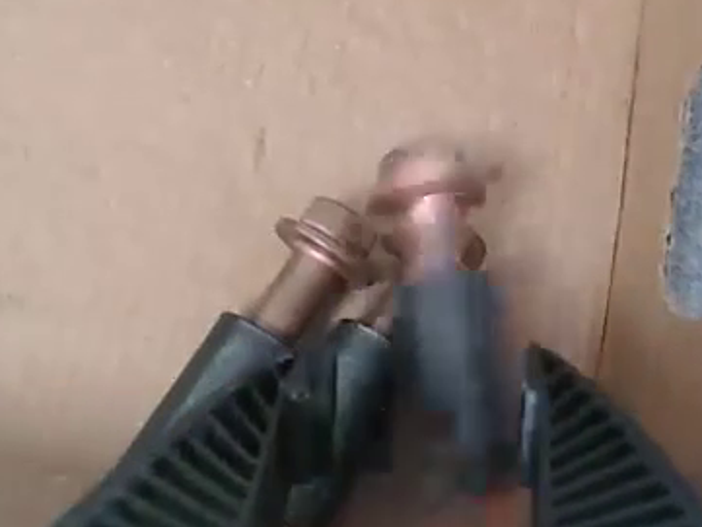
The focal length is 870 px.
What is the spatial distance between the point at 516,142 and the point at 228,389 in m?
0.087

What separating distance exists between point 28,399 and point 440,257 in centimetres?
7.5

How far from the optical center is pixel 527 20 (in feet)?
0.592

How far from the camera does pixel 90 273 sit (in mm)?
162

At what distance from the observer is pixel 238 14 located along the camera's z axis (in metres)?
0.175

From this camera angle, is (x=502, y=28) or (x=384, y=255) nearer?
(x=384, y=255)

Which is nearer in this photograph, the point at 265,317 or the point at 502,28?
the point at 265,317

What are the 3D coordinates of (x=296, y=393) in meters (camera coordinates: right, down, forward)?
(-0.007, 0.017, 0.117)

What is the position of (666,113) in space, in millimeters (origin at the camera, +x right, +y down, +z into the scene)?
(59, -28, 161)

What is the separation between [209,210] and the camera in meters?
0.166

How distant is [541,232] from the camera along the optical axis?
0.560 ft

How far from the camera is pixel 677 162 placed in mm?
153

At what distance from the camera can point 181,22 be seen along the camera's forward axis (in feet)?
0.570

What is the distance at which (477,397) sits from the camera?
5.24 inches

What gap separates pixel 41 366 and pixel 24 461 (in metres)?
0.016

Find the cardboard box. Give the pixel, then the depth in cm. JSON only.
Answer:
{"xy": [63, 30], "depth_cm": 17.1}

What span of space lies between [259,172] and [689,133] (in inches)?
3.13

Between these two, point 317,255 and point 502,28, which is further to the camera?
point 502,28
